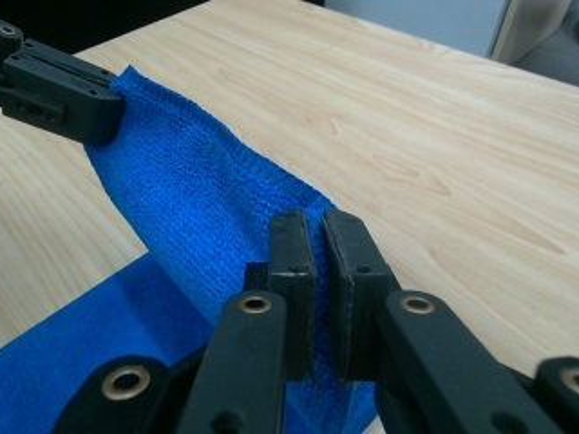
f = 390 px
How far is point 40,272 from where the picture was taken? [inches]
9.3 in
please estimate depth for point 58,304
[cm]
22.2 cm
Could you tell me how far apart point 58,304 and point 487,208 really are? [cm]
26.8 cm
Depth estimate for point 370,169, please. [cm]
28.6 cm
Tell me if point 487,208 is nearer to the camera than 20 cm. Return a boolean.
False
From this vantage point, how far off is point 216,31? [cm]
45.4 cm
